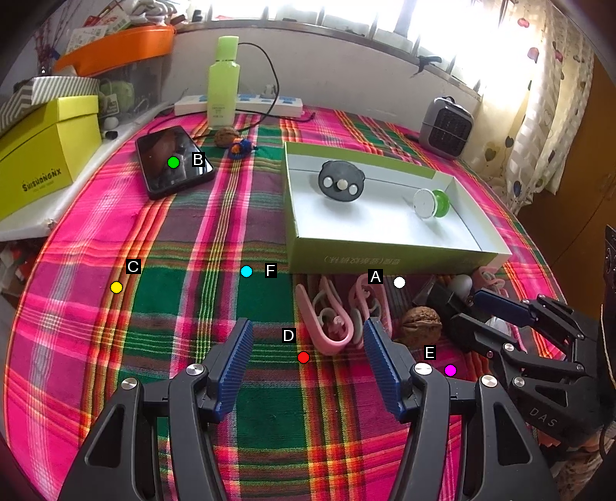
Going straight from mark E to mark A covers 8.2 cm.
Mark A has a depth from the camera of 18.2 cm.
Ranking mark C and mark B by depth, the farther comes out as mark B.
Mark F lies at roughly 16.2 cm from the camera.
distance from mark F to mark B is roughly 16.7 cm
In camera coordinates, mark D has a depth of 13.3 cm.
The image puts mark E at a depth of 13.9 cm.
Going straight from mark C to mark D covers 14.2 cm.
